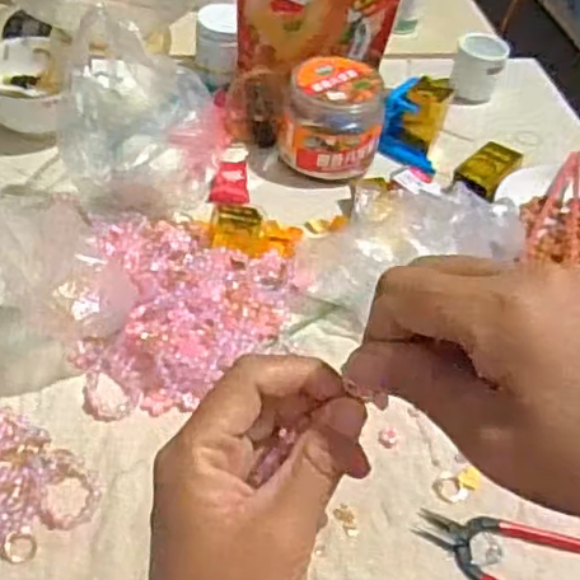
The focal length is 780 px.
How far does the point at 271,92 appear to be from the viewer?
0.900 metres

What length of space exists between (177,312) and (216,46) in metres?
0.424

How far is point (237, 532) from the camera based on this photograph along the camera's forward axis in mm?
274

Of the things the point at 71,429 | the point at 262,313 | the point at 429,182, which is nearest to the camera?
the point at 71,429

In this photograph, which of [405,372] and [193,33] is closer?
[405,372]

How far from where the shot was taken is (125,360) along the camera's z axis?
646 mm

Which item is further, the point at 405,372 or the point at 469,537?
the point at 469,537

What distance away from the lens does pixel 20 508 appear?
0.554 m

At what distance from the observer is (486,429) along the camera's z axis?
0.253 metres

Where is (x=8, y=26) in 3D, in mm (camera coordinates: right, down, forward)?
(-357, -334, 988)

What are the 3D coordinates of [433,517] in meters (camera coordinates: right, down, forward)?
(0.108, 0.171, 0.584)

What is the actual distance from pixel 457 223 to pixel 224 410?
17.39 inches

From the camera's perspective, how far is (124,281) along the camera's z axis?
700 millimetres

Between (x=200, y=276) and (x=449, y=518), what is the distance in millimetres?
287

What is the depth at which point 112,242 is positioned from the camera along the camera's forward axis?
752mm

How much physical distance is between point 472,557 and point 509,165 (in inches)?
17.72

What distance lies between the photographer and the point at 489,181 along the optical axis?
821 millimetres

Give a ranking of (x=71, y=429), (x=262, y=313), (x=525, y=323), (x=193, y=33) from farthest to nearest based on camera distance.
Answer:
(x=193, y=33) > (x=262, y=313) > (x=71, y=429) > (x=525, y=323)

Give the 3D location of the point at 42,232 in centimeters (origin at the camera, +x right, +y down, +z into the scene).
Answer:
(-18.4, -4.3, 57.6)

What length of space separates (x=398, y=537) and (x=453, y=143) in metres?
0.523

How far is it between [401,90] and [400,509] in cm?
49.0

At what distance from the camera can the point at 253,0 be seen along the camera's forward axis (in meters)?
0.861

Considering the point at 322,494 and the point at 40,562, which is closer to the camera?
the point at 322,494
